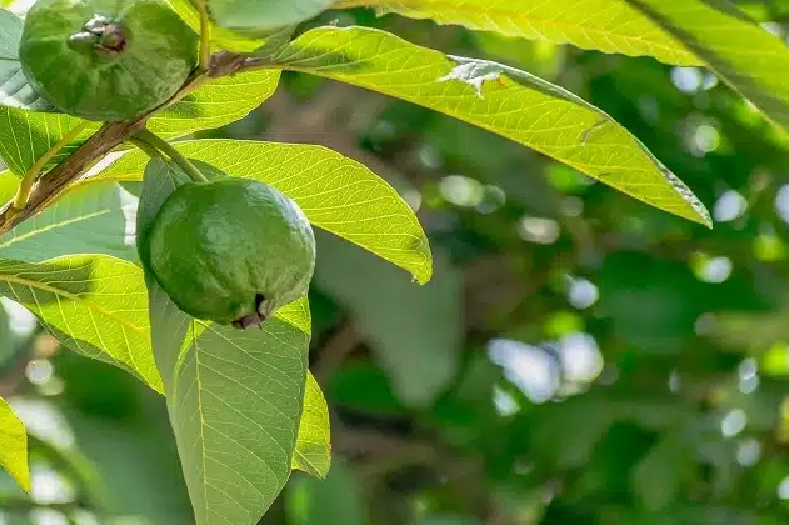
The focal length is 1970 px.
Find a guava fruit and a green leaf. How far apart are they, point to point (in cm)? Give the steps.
Guava fruit: at (106, 46), depth ≈ 51.0 cm
Green leaf: at (495, 106), depth ≈ 54.2 cm
Difference in the image plane ≈ 10.6 cm
Depth difference = 54.2 − 51.0 = 3.2 cm
Distance = √(difference in the image plane² + depth difference²) = √(10.6² + 3.2²) = 11.1 cm
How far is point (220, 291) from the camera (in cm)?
53.6
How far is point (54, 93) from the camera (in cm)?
52.0
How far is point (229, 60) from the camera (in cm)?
53.6
